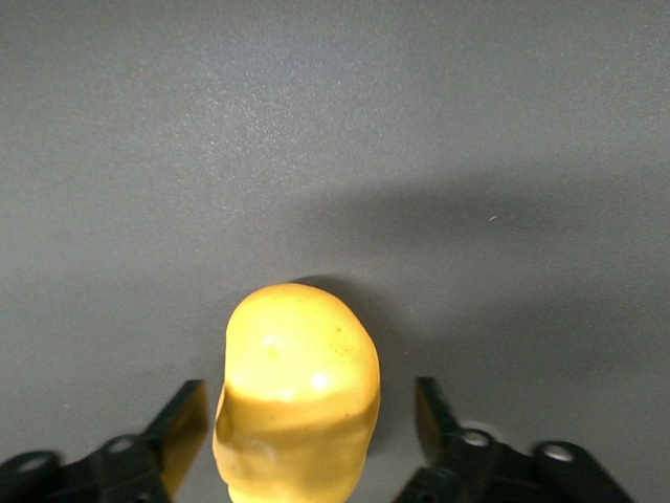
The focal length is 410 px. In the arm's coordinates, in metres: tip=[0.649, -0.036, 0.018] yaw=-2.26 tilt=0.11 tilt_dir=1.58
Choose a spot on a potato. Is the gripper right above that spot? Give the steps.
Potato: at (298, 393)
Going straight down, the gripper lands at: (312, 409)
Offset right in the picture ≈ 0.000 m
Offset up in the picture ≈ 0.025 m
Picture right, in the arm's axes = (cos(yaw), sin(yaw)) = (cos(-2.26), sin(-2.26)) = (-0.636, -0.772)
Picture up, in the arm's axes = (-sin(yaw), cos(yaw)) = (0.772, -0.636)
Move = offset right × picture right + offset up × picture up = 0.000 × (-0.636, -0.772) + 0.025 × (0.772, -0.636) = (0.019, -0.016) m
New position = tip + move = (0.649, -0.036) + (0.019, -0.016) = (0.668, -0.052) m
Length of the move = √(0.019² + (-0.016)²) = 0.025 m
Lined up (within 0.02 m)? 0.025 ≥ 0.02, so no
